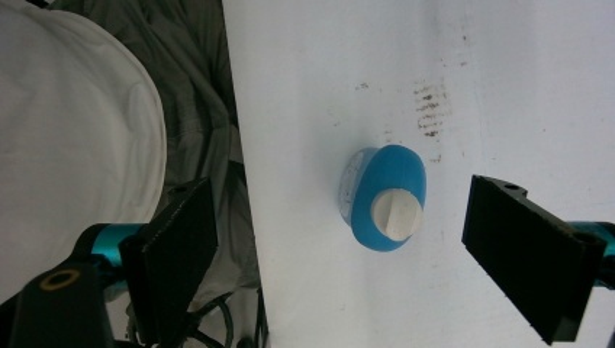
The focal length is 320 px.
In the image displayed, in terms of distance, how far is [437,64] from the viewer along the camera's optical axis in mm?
392

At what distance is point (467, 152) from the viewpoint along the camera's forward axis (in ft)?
1.297

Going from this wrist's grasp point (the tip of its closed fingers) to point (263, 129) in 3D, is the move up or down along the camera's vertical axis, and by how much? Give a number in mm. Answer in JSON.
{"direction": "up", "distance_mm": 62}

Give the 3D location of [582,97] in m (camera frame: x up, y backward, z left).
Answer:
(0.094, -0.389, -0.342)

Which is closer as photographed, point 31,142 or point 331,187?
point 31,142

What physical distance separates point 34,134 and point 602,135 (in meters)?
0.615

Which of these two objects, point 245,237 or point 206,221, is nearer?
point 206,221

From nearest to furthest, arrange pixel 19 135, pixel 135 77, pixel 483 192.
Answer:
pixel 483 192 < pixel 19 135 < pixel 135 77

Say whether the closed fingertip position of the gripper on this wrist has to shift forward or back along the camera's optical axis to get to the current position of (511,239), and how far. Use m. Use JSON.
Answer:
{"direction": "back", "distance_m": 0.031}

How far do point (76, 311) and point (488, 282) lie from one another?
1.495 feet

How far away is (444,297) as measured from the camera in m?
0.402

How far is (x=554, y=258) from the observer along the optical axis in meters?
0.067

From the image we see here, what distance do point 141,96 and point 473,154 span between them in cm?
41.9

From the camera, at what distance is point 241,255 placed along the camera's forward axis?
17.27 inches

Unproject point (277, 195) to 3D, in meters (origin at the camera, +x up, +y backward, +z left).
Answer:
(-0.028, -0.405, 0.038)

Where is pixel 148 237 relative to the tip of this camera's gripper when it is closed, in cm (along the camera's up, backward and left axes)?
(-0.7, 4.4, 4.3)

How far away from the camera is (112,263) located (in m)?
0.069

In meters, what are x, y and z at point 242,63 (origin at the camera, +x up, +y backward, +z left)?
(0.141, -0.400, 0.082)

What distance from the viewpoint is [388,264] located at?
15.87 inches

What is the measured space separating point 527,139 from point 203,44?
0.441m

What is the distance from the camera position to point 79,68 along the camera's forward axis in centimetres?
32.5

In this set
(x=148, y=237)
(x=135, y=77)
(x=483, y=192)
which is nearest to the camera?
(x=148, y=237)

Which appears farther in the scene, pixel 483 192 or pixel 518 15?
pixel 518 15

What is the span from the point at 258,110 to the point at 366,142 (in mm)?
142

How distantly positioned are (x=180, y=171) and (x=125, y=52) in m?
0.161

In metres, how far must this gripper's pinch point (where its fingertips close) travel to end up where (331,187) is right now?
0.291

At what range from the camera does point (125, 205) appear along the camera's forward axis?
1.177 ft
